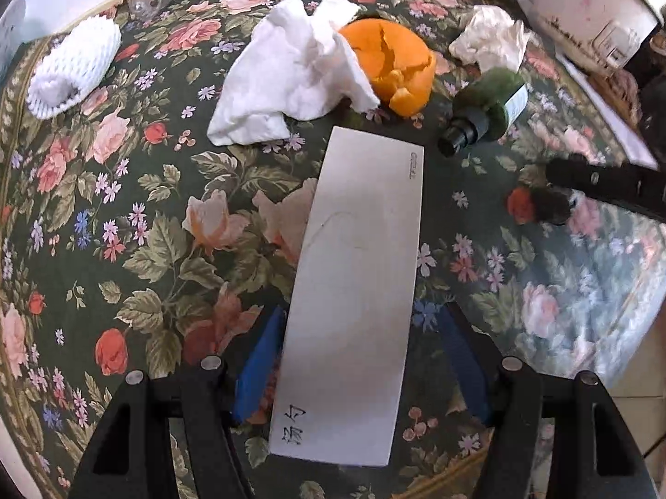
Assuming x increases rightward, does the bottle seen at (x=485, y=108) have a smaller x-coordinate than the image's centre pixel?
no
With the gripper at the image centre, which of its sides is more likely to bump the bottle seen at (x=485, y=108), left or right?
right
